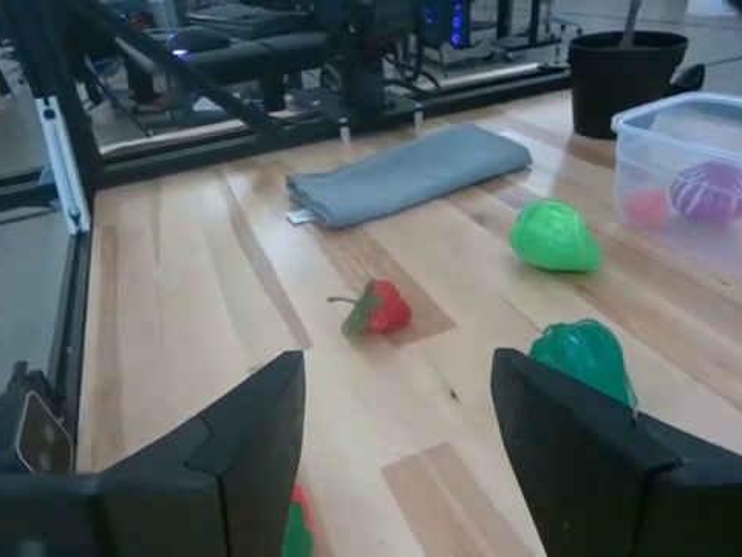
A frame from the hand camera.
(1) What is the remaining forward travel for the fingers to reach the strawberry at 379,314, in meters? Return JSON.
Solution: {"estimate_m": 0.189}
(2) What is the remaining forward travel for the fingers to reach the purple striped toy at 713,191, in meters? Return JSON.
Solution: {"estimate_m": 0.233}
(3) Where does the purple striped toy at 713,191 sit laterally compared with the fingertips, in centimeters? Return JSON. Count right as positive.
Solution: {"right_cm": 22.6}
